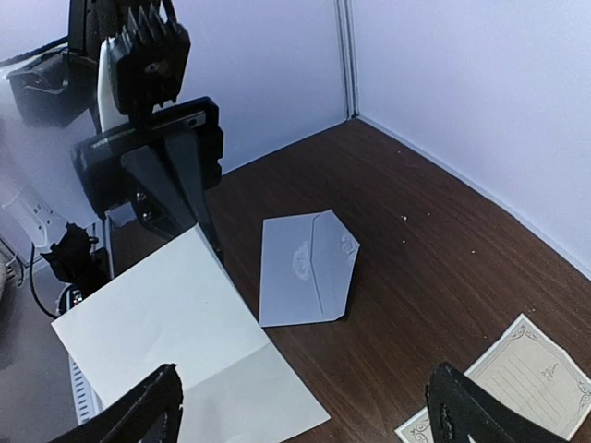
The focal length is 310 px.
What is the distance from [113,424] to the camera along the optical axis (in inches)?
2.17

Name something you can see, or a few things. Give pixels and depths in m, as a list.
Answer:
- folded cream sheet (176, 323): 0.136 m

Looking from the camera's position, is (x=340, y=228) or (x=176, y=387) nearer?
(x=176, y=387)

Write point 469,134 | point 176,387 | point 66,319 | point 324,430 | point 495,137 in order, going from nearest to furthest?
1. point 176,387
2. point 66,319
3. point 324,430
4. point 495,137
5. point 469,134

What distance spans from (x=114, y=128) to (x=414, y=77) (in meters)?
0.636

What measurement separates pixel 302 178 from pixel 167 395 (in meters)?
0.602

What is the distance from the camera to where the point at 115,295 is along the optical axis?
0.132 metres

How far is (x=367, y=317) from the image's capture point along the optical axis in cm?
42.4

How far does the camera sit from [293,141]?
2.761ft

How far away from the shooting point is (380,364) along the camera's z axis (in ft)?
1.218

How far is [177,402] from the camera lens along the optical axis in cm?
8.7

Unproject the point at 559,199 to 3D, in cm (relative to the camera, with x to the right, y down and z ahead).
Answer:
(45.6, -3.4, 41.9)

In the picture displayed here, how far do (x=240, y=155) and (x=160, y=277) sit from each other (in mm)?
672

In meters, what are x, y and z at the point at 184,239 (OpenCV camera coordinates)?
(-0.053, 0.009, 0.138)

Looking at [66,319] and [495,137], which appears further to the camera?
[495,137]

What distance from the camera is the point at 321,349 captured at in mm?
399

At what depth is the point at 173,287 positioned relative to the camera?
0.448 feet

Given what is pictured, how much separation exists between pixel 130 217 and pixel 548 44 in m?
0.902
